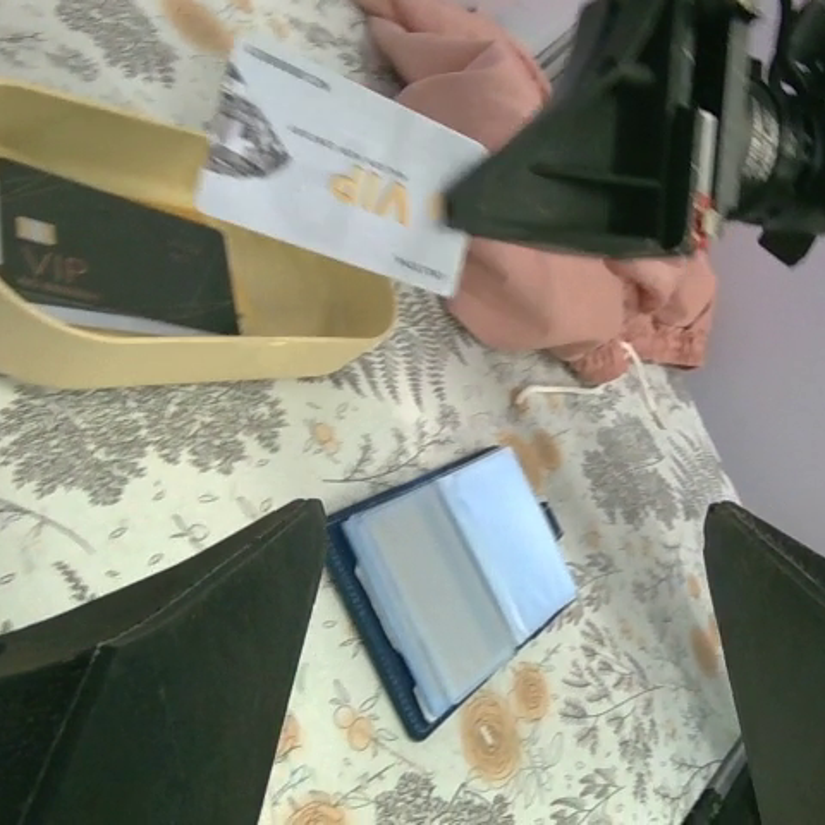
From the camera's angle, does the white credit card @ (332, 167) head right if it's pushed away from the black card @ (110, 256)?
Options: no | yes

yes

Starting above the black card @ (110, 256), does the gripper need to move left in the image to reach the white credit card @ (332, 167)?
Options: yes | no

no

